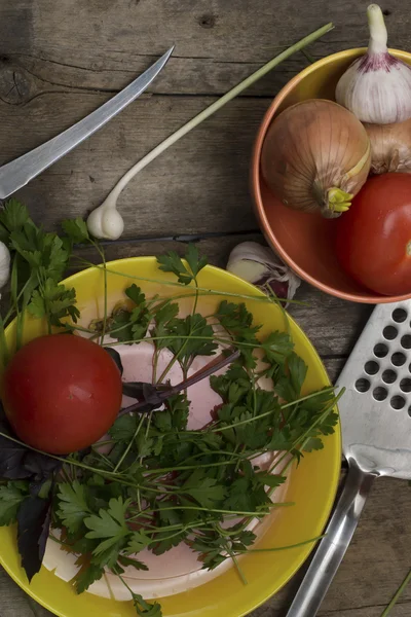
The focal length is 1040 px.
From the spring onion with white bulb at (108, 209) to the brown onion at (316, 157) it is 14.7 cm.
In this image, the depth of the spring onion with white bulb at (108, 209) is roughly 68.0 cm.
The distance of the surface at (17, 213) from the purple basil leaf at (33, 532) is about 19.6 cm.
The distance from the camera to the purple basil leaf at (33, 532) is 63.6 cm.
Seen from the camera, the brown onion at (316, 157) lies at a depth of 61.3 cm.
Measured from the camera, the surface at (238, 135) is 70.5 cm away.
